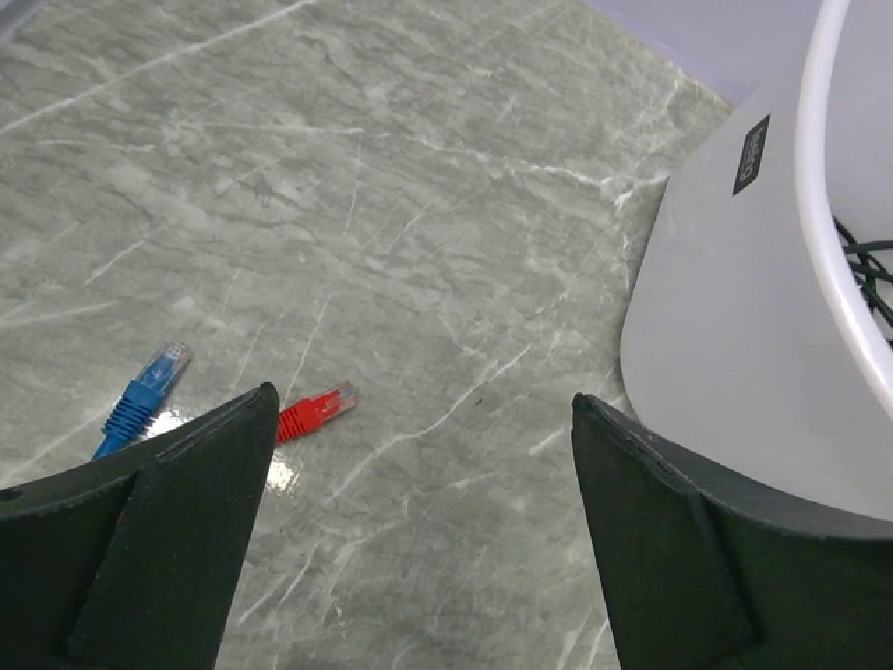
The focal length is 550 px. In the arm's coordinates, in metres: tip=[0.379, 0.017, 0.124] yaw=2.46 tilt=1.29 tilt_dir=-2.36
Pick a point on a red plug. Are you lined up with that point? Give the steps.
Red plug: pixel (309, 412)
Going straight down, the gripper lands at: (343, 463)
Error right in the image ≈ -0.019 m
Error up in the image ≈ 0.018 m
Image right, in the arm's axes = (cos(yaw), sin(yaw)) = (cos(2.46), sin(2.46)) = (-0.777, 0.630)
Image up, in the arm's axes = (-sin(yaw), cos(yaw)) = (-0.630, -0.777)
Move = error right * image right + error up * image up = -0.019 * (-0.777, 0.630) + 0.018 * (-0.630, -0.777) = (0.003, -0.026) m
Target = tip + move = (0.379, 0.017) + (0.003, -0.026) = (0.382, -0.009) m
Distance to move = sqrt(0.003^2 + (-0.026)^2) = 0.026 m
Lined up (within 0.02 m)? 0.026 >= 0.02, so no
